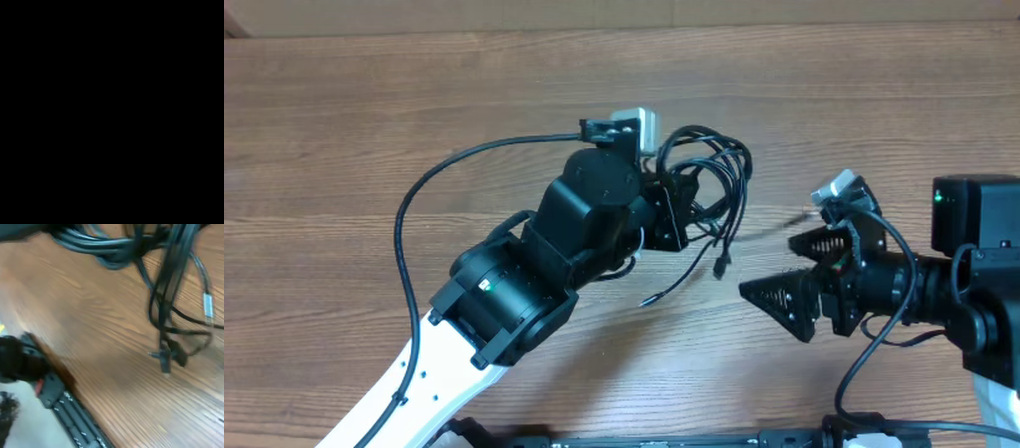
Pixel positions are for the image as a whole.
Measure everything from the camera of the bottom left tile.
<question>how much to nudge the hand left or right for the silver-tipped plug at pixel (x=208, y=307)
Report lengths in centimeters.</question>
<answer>About 16.1 centimeters to the right, I think.</answer>
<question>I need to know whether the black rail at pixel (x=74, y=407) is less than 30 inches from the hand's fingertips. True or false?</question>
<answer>true</answer>
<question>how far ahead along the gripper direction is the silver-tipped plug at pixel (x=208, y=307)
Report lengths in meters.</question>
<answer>Approx. 0.344 meters.</answer>
